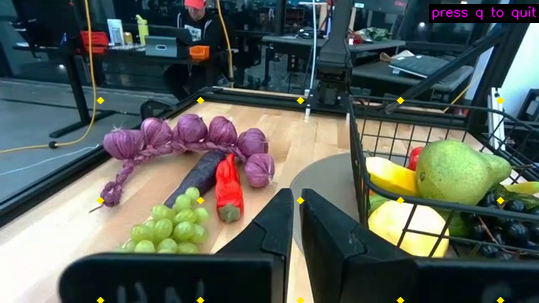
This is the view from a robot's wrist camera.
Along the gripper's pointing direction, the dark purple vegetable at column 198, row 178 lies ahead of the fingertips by 26.5cm.
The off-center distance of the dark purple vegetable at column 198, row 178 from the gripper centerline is 11.9cm to the left.
